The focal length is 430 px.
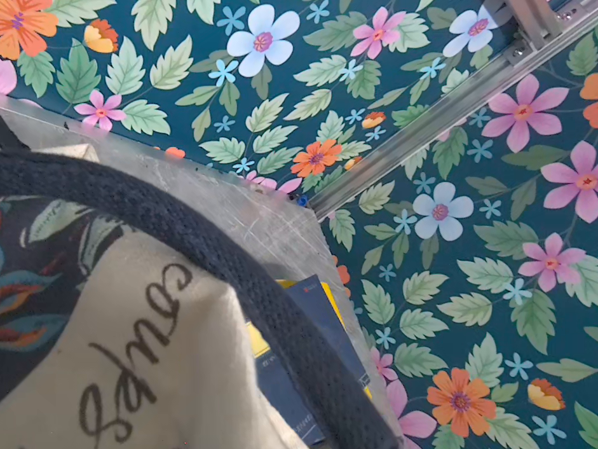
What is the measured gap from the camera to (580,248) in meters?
0.623

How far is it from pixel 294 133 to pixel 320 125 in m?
0.040

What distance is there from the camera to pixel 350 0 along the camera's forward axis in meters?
0.508

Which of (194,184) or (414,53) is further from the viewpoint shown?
(414,53)

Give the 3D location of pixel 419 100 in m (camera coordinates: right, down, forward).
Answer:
(0.172, -0.175, 0.704)

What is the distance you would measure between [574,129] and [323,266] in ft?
1.198

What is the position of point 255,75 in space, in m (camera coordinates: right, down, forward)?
(-0.058, -0.173, 0.536)

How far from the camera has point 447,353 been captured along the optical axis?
0.692 metres

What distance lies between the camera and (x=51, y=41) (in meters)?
0.388

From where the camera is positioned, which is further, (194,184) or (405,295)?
(405,295)

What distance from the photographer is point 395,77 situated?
640 millimetres

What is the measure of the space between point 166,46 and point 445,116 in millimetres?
450

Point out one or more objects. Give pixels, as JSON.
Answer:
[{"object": "navy handle", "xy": [72, 188]}]

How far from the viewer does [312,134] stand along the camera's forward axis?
67.0 cm

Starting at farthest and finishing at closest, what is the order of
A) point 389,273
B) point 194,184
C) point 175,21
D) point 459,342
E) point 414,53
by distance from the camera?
point 389,273
point 459,342
point 414,53
point 194,184
point 175,21

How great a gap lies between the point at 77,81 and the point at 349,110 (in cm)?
38.5

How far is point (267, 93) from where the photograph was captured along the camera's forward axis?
1.861ft

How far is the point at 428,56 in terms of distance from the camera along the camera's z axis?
0.634m
